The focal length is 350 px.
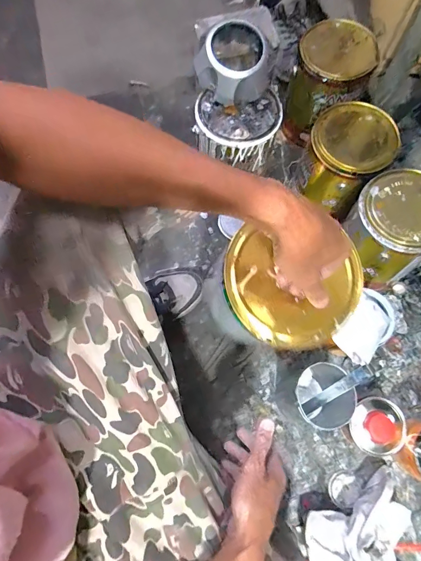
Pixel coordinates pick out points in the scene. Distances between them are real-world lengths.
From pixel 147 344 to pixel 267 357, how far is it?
1.341 feet

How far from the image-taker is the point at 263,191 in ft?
0.895

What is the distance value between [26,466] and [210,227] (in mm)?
615

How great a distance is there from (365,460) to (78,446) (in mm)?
572

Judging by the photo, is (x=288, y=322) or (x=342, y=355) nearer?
(x=288, y=322)

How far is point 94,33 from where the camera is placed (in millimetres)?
1228

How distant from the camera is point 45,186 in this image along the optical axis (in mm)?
265

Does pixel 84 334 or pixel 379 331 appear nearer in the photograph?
pixel 84 334

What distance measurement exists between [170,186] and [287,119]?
0.718 m

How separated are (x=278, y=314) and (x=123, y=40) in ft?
4.176

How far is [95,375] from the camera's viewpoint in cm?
35.1

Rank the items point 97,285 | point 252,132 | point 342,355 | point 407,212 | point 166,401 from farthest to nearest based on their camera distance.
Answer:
point 342,355
point 252,132
point 407,212
point 166,401
point 97,285

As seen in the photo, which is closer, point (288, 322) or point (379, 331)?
point (288, 322)

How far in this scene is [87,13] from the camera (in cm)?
118.9

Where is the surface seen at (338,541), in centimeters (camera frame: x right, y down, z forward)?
(21.2, 43.2, 58.4)

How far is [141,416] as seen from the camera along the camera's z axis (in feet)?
1.220

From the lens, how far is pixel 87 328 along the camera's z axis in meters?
0.341

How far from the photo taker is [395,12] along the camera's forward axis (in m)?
0.674

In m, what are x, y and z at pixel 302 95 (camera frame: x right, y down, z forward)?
(0.212, -0.427, 0.812)

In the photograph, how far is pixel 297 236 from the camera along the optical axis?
285 millimetres

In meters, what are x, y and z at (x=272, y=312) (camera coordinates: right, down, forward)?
(0.069, 0.036, 0.394)

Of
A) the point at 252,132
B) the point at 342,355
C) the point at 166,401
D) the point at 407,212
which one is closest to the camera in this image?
the point at 166,401

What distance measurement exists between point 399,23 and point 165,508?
89.6 centimetres
